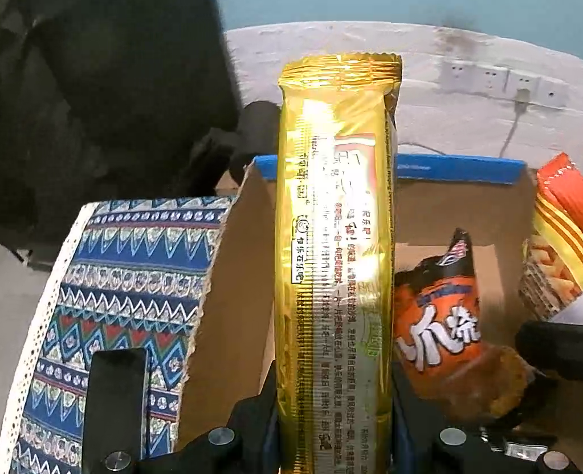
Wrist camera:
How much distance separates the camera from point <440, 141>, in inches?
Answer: About 33.9 inches
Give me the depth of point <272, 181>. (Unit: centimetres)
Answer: About 30.0 centimetres
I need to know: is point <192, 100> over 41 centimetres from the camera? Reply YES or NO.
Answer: YES
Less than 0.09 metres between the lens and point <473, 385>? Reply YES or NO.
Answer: NO
